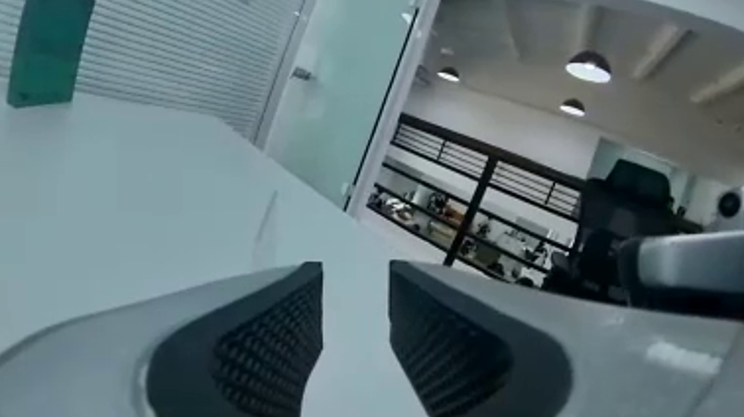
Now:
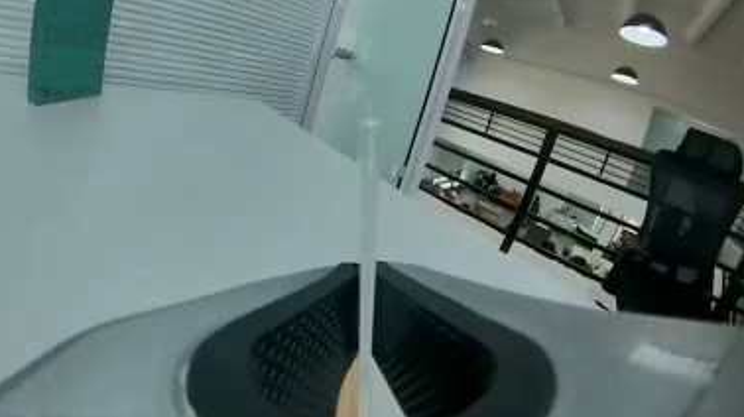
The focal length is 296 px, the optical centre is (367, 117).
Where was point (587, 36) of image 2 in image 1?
[539, 68]
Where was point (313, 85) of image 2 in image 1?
[269, 104]
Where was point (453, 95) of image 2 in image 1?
[404, 120]
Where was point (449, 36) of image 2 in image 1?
[402, 65]
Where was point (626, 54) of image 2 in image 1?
[574, 87]
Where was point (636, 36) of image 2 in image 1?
[582, 72]
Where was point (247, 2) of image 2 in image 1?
[211, 24]
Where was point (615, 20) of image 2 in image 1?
[566, 55]
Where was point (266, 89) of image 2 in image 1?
[223, 106]
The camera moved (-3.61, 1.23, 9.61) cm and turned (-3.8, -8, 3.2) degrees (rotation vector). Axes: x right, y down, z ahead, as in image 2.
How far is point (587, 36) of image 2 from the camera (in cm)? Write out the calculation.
Match in image 1: (539, 68)
Lens distortion: too large to triangulate
Estimated depth ≈ 430.7 cm
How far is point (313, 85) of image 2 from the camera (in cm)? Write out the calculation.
Match in image 1: (269, 104)
Lens distortion: small
Corrected for the turn = (269, 104) rotated by (3.8, 8, -3.2) degrees = (312, 89)
Shift in y = 89 - 85 = 4 px, too small to triangulate
Estimated depth ≈ 116.5 cm
